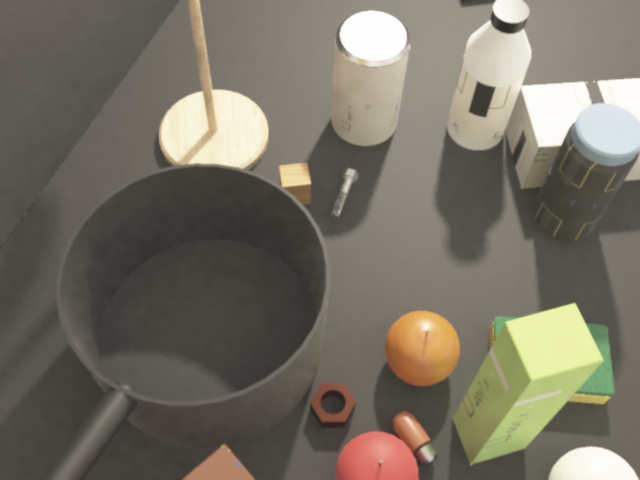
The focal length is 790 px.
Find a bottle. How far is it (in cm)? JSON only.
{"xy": [490, 77], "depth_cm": 69.4}
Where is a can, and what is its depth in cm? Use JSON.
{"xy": [368, 77], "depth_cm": 69.2}
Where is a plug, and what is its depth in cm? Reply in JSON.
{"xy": [414, 438], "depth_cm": 61.9}
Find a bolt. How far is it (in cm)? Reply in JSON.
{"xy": [348, 180], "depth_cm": 75.0}
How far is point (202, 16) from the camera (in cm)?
86.8
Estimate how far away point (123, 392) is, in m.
0.53
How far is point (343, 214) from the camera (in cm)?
74.3
